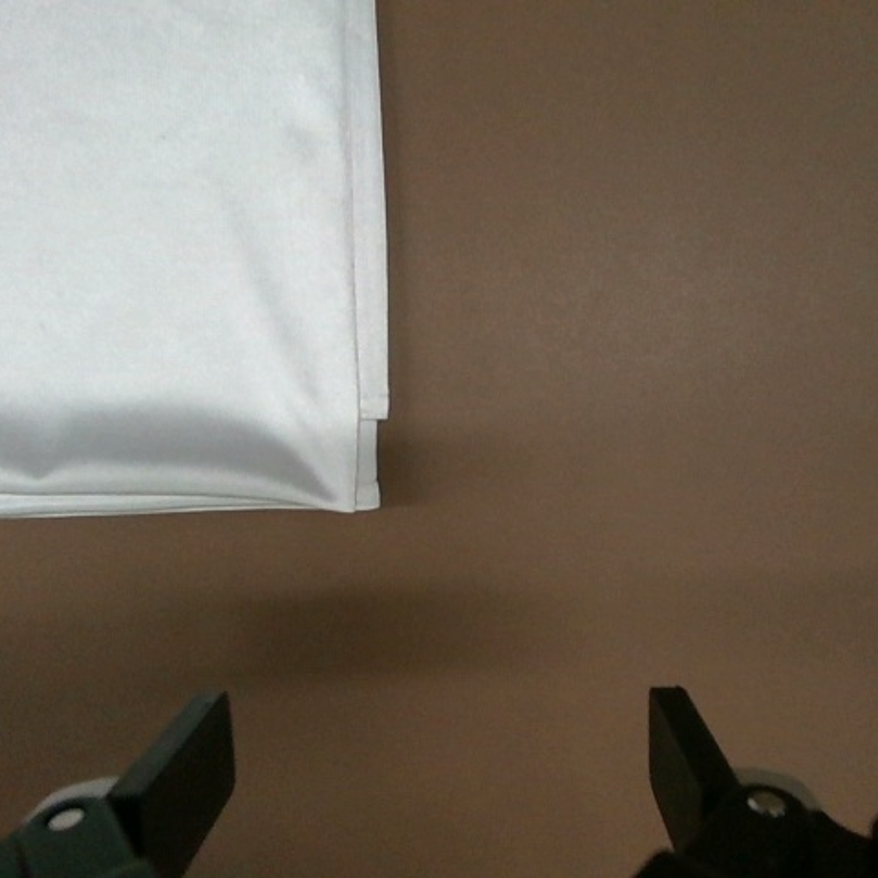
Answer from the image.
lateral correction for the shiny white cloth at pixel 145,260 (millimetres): left 131
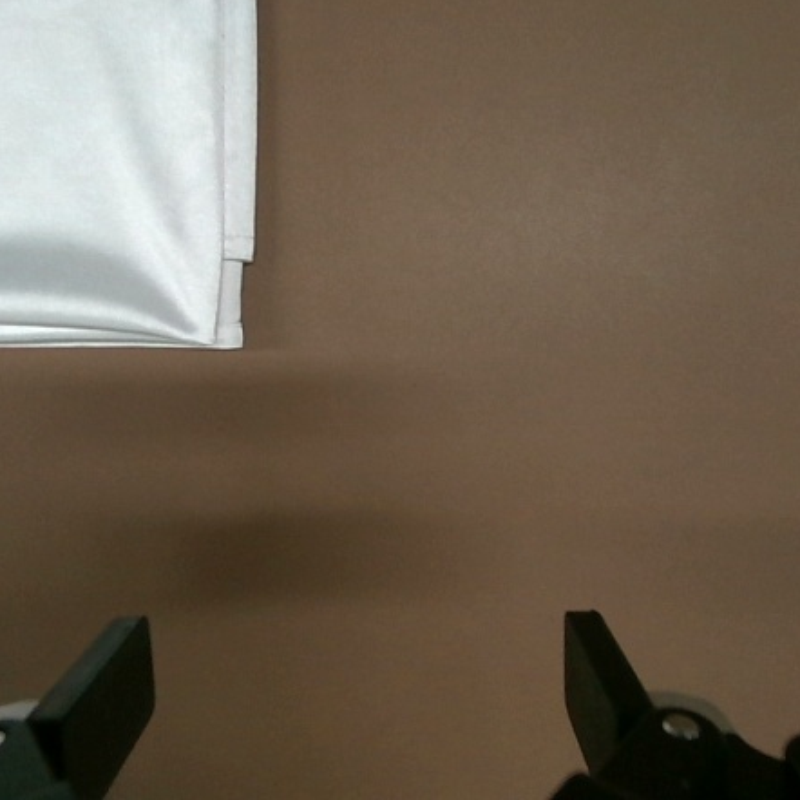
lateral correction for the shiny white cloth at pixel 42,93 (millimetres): left 143
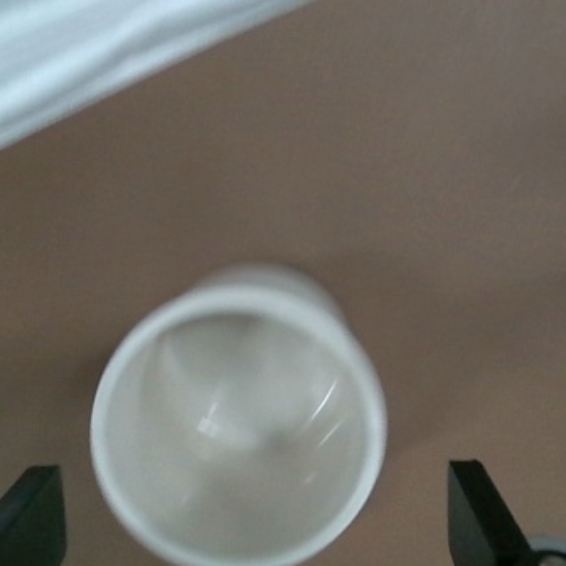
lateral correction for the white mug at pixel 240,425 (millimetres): left 15
